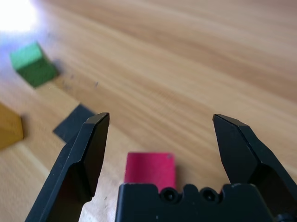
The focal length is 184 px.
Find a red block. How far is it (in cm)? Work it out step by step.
Pixel: (151, 169)
Opposite edges: (125, 172), (176, 172)
Span in the image = 176 - 125 = 51 px
True span ≈ 4.0 cm
Depth = focal length * true span / span in the image = 184 * 4.0 / 51 = 14.4 cm
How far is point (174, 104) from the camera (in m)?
0.22
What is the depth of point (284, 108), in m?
0.20
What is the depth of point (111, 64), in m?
0.27
